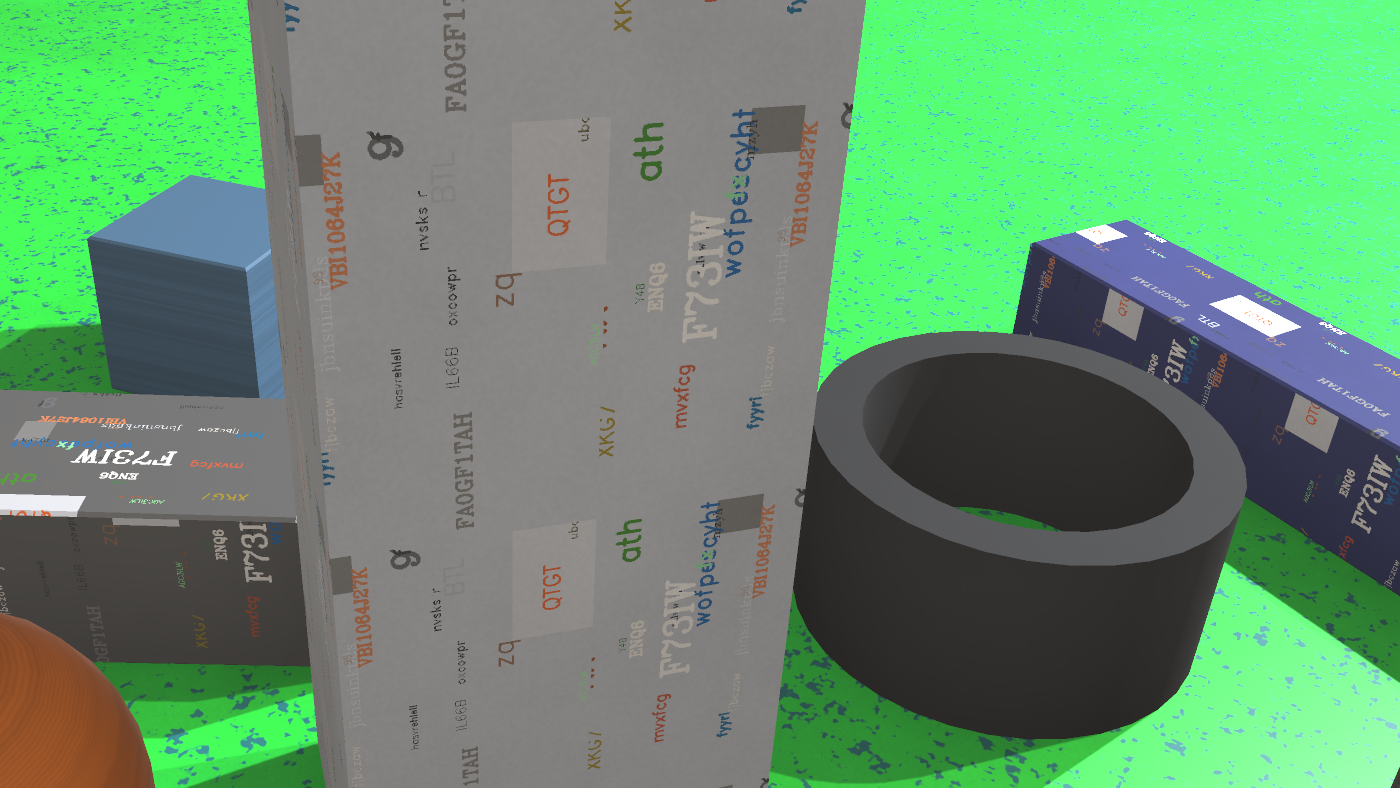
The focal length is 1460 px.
1. What depth does the camera see the block at (190, 294) at?
15.4 in
2. What depth does the camera see the point at (1334, 366) at?
15.6 in
3. What depth does the camera see the point at (1255, 376) at?
15.5 in
4. What depth does the camera see the point at (614, 118) at?
7.0 in
5. What depth does the camera see the point at (284, 243) at?
8.2 in
6. What depth does the camera see the point at (2, 742) at?
8.4 in
